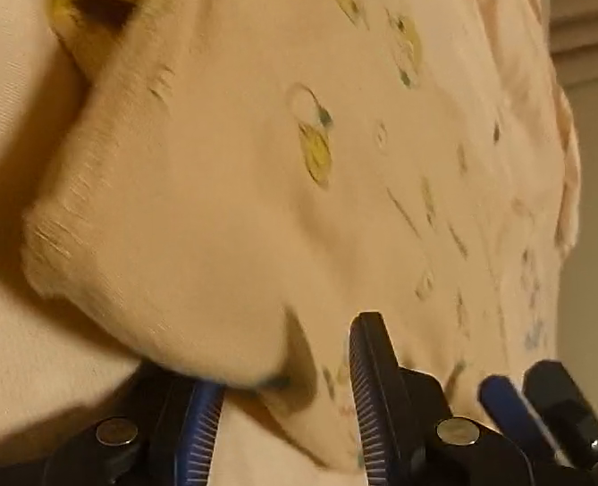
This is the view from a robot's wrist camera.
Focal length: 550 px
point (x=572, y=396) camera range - 18.0 cm
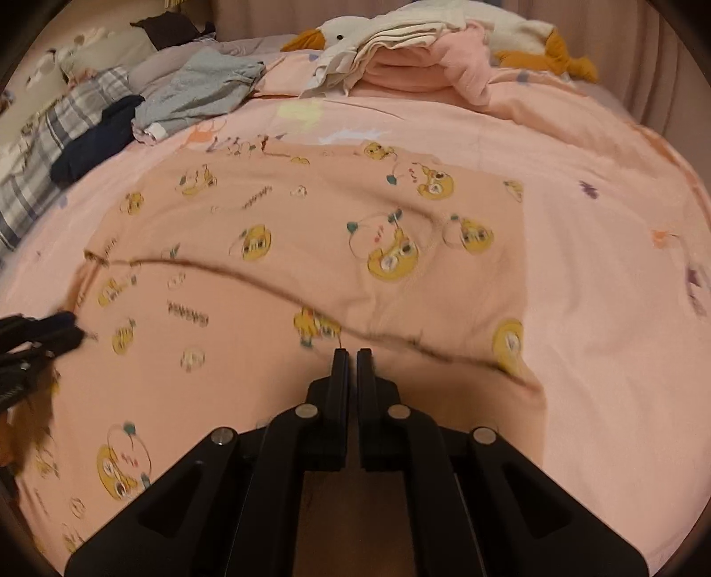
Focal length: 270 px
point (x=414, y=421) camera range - 7.1 cm
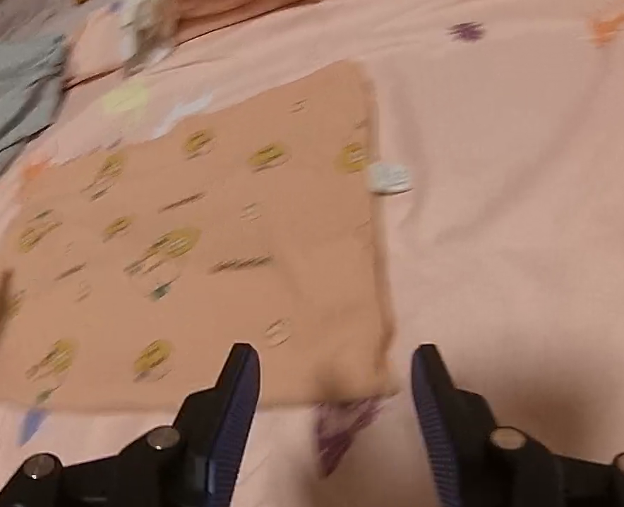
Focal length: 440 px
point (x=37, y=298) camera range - 30.1 cm
